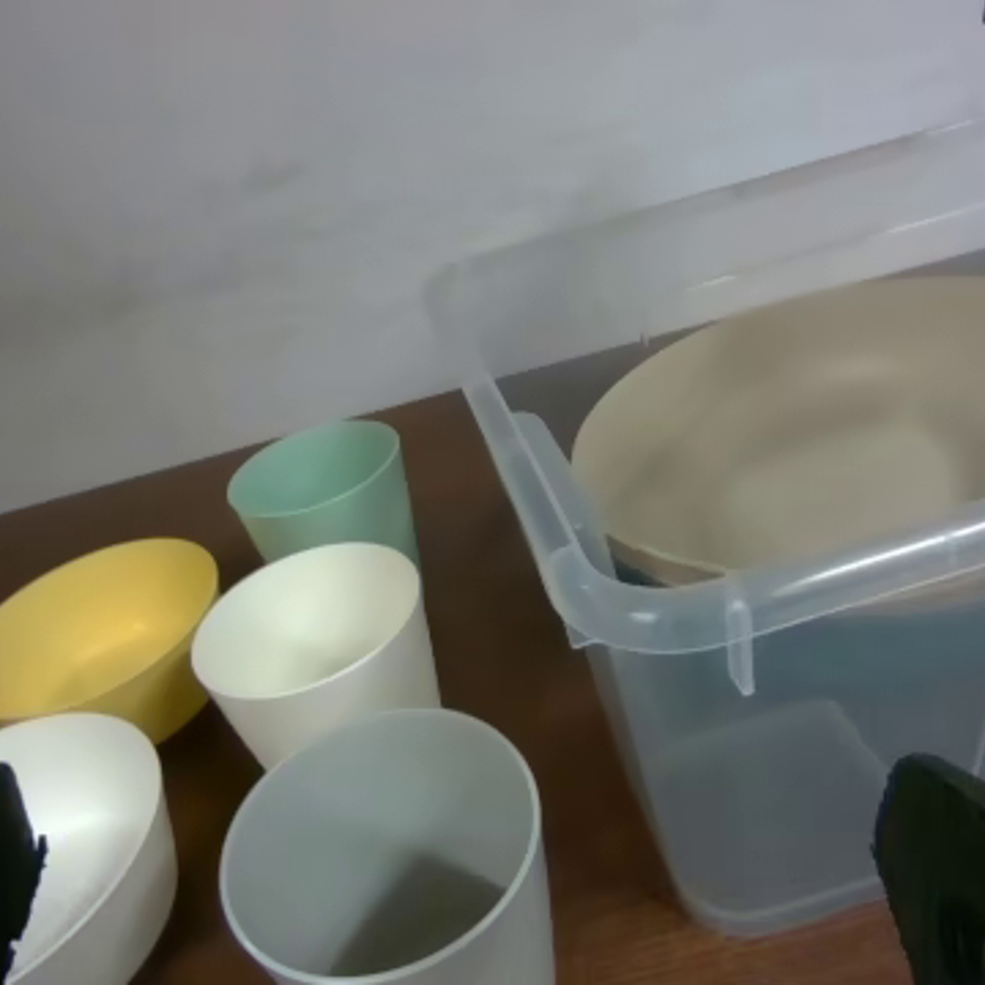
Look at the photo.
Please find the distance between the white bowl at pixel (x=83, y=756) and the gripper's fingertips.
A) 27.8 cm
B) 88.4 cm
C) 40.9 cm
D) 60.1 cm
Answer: A) 27.8 cm
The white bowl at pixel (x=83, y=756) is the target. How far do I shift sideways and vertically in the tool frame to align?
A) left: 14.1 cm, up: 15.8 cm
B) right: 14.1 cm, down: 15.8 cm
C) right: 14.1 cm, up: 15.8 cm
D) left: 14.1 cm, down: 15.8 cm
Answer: D) left: 14.1 cm, down: 15.8 cm
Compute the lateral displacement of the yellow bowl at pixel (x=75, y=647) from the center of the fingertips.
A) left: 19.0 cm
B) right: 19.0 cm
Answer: A) left: 19.0 cm
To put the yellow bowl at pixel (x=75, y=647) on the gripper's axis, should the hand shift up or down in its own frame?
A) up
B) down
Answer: B) down
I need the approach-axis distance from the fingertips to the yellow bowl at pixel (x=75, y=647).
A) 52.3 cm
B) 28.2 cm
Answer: B) 28.2 cm
